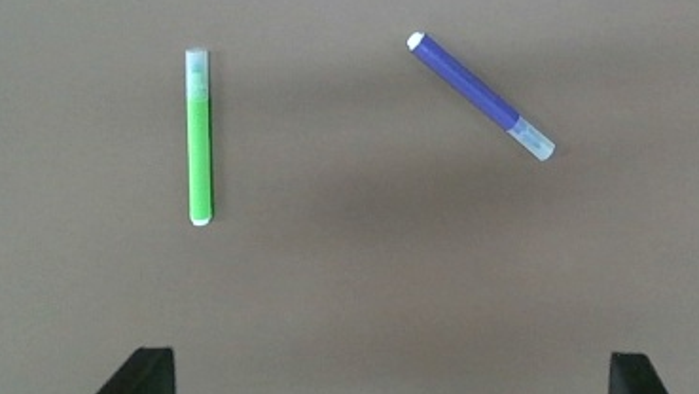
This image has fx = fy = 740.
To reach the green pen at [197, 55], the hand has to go left.
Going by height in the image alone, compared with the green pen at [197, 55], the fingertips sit lower.
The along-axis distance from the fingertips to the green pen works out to 0.364 metres.
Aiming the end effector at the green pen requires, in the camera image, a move up.
